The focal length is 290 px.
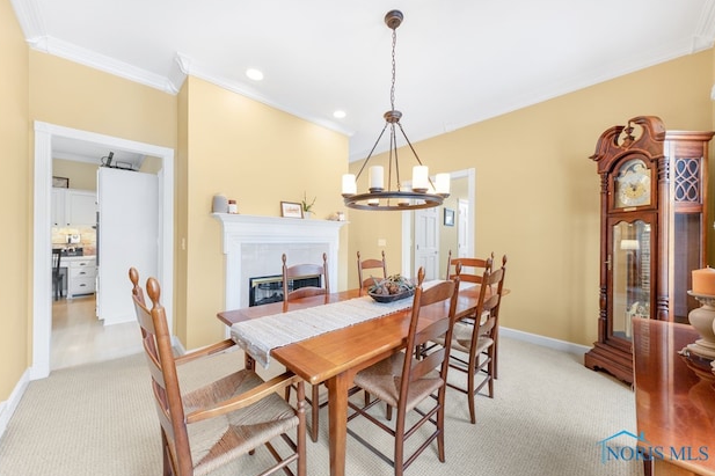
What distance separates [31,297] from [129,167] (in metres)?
3.88

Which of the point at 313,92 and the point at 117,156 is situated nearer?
the point at 313,92

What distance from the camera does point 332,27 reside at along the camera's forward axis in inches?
88.7

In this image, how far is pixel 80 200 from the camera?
5431mm

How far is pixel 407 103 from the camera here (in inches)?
139

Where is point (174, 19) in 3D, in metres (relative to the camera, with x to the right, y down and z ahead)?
(-1.39, -1.66, 2.19)

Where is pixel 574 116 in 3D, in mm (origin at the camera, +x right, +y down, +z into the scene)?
(2245, -1261, 3053)

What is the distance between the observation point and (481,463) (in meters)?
1.59

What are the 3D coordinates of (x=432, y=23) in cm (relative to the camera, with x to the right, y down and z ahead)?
(57, -162, 221)

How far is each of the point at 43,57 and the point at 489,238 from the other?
479cm

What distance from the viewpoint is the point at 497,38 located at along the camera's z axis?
2.38 metres

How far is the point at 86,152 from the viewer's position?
16.7ft

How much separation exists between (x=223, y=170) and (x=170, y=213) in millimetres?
750

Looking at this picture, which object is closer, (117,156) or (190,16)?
(190,16)

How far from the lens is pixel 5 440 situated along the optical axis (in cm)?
167

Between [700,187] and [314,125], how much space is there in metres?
3.74

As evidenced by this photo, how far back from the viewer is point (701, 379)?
948 millimetres

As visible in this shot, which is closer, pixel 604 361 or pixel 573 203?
pixel 604 361

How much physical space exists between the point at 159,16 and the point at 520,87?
339 centimetres

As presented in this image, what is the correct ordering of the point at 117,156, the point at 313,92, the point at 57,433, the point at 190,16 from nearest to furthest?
the point at 57,433
the point at 190,16
the point at 313,92
the point at 117,156

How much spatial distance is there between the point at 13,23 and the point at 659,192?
482 centimetres

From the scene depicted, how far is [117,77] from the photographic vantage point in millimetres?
2768

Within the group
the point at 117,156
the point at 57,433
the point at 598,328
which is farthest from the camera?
the point at 117,156
